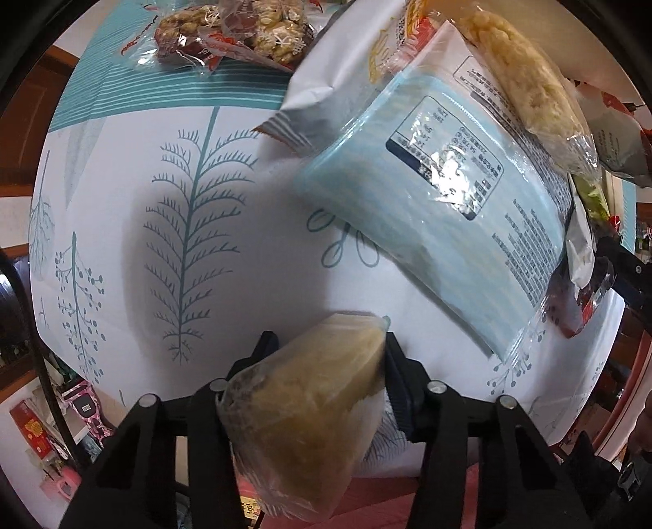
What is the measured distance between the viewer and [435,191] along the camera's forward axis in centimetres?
8.1

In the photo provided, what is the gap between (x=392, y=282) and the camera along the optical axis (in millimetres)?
88

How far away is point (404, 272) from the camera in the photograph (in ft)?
0.287

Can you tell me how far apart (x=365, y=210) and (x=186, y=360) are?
0.323 feet

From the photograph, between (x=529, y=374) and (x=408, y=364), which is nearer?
(x=408, y=364)

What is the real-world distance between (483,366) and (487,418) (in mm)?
51

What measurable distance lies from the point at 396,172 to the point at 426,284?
4.2 cm

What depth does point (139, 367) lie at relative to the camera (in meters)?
0.098

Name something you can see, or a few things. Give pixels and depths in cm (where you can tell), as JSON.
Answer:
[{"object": "desk", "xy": [245, 244], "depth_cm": 8.6}, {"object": "cake", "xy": [306, 419]}]

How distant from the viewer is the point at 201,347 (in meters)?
0.095

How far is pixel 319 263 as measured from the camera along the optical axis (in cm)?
8.6

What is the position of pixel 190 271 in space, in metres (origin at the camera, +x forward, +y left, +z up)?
(0.088, 0.052, 0.002)

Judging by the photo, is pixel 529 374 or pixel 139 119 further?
pixel 529 374

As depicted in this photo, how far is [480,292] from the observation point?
8.9cm

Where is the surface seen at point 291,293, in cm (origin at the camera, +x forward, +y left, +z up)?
(8.9, 1.2, -0.6)

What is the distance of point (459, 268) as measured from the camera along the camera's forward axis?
87 mm

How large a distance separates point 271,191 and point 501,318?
109 millimetres
